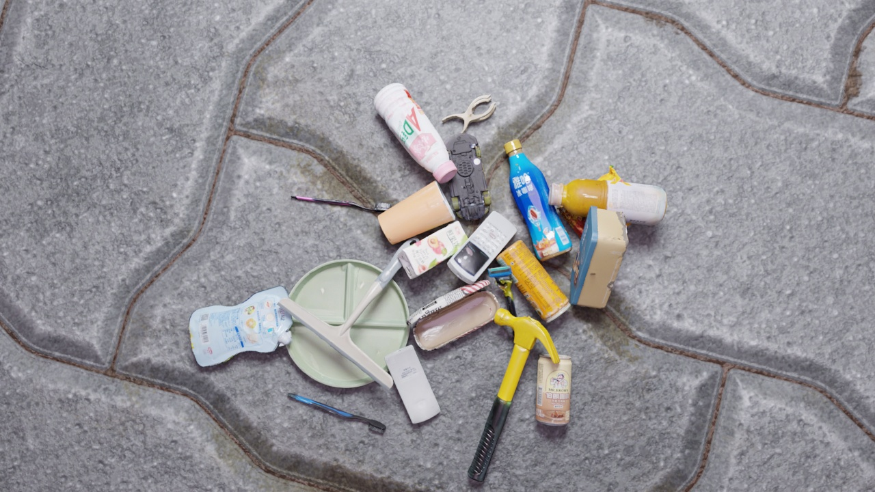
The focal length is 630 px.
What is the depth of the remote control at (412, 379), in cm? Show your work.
Edge pixels: (397, 349), (428, 420)
Actual span across the view ≈ 13.5 cm
Apparent span = √((428 − 397)² + (420 − 349)²) = 77 px
Distance from the camera = focal length × actual span / apparent span = 630 × 13.5 / 77 = 110.5 cm
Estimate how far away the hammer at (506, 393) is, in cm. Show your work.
Edge pixels: (505, 309), (476, 481)
Actual span across the view ≈ 30.2 cm
Apparent span = √((505 − 476)² + (481 − 309)²) = 174 px
Distance from the camera = focal length × actual span / apparent span = 630 × 30.2 / 174 = 109.3 cm
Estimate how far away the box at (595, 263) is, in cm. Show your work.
Edge pixels: (612, 210), (585, 306)
Actual span across the view ≈ 16.6 cm
Apparent span = √((612 − 585)² + (306 − 210)²) = 100 px
Distance from the camera = focal length × actual span / apparent span = 630 × 16.6 / 100 = 104.6 cm
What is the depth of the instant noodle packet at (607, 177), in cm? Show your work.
Edge pixels: (568, 224), (621, 179)
Actual span across the view ≈ 12.5 cm
Apparent span = √((621 − 568)² + (224 − 179)²) = 70 px
Distance from the camera = focal length × actual span / apparent span = 630 × 12.5 / 70 = 112.5 cm
